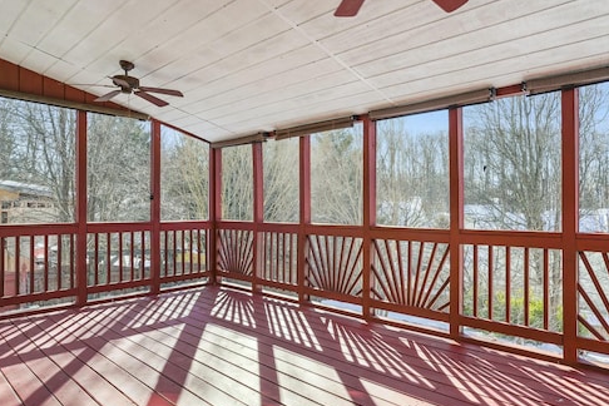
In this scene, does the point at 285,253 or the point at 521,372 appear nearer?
the point at 521,372

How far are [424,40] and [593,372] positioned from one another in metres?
2.76

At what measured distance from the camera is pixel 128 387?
2670mm

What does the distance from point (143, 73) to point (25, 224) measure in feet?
7.30

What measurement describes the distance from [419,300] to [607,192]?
227 centimetres

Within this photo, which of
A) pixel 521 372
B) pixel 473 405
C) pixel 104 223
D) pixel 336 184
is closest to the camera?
pixel 473 405

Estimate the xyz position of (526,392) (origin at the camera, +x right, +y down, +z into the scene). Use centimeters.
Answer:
(148, 126, 246)

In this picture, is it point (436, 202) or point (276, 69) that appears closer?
point (276, 69)

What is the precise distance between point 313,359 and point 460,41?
8.67ft

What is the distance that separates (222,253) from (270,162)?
2.95 metres

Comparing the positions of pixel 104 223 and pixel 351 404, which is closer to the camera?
pixel 351 404

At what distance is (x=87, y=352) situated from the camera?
11.0 ft

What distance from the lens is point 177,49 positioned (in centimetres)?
348

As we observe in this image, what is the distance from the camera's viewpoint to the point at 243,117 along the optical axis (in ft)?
16.1

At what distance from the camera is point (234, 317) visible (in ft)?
14.3

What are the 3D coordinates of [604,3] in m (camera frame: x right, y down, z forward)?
(1.67, -1.11, 2.06)

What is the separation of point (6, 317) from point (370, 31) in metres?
4.73

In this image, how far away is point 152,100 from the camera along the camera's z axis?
12.4ft

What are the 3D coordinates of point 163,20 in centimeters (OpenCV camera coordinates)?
(-107, -140, 306)

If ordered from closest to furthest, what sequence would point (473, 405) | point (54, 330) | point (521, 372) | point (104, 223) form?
1. point (473, 405)
2. point (521, 372)
3. point (54, 330)
4. point (104, 223)

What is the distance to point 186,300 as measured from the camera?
5.18m

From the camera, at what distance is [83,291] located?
4.92m

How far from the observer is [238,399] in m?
2.47
